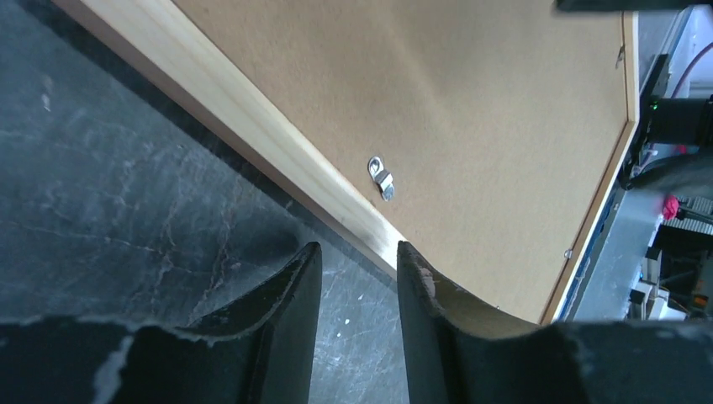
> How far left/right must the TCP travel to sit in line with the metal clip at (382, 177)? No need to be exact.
right: 1 cm
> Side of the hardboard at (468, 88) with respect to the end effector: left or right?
right
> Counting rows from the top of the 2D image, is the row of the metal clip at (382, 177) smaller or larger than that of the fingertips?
smaller
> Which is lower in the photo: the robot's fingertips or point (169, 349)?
point (169, 349)
